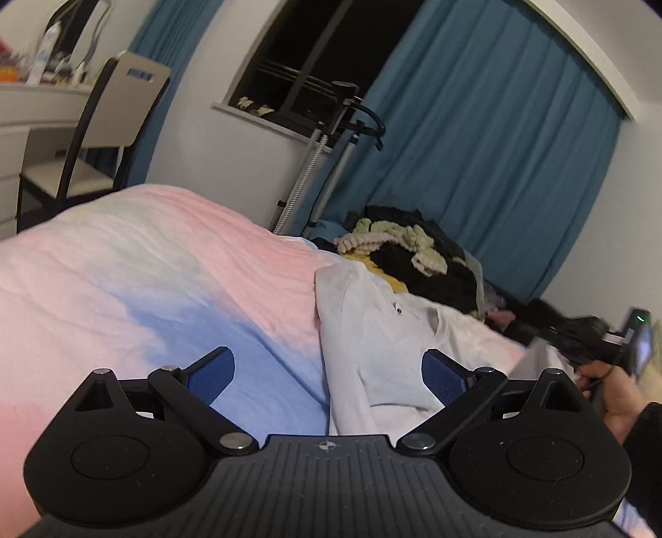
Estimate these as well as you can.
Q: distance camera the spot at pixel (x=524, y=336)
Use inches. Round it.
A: Roughly 43 inches from the viewpoint.
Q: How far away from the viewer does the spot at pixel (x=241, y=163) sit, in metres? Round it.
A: Its depth is about 1.57 metres.
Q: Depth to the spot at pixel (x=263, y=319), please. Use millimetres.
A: The depth is 372 millimetres.
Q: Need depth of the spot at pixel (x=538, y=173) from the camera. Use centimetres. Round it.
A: It's about 150 centimetres away.
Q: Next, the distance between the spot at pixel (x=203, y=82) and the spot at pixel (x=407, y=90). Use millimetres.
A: I get 1111 millimetres.
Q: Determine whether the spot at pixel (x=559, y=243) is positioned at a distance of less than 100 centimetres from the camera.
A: no
